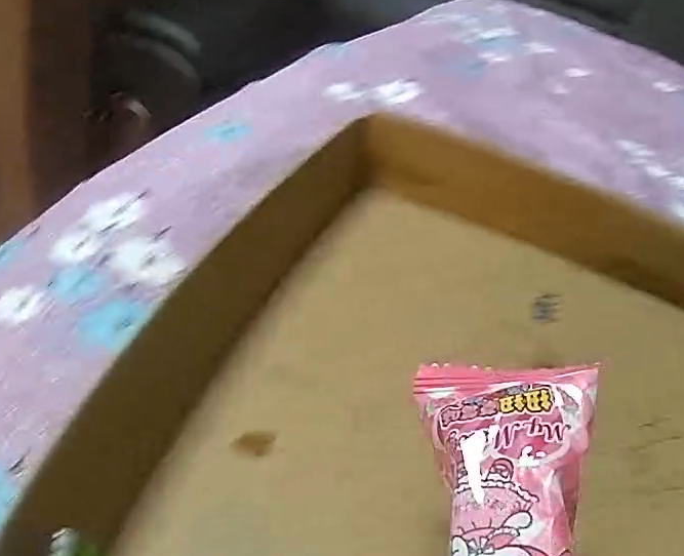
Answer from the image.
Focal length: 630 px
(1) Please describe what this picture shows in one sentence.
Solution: The picture shows a pink cartoon-printed packet inside an open brown cardboard box, which rests on a purplish-pink cloth with white and blue flowers.
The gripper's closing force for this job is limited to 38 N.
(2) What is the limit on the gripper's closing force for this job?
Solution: The closing force is limited to 38 N.
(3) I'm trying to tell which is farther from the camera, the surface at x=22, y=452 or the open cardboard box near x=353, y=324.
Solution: the open cardboard box near x=353, y=324
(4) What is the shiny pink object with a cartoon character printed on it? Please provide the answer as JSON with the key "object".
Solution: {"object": "snack packet"}
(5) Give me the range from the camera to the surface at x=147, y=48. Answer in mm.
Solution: 1163 millimetres
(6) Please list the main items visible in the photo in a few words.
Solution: Cardboard box, pink packet, floral cloth
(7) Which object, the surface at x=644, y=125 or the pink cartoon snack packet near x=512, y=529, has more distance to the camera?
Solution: the surface at x=644, y=125
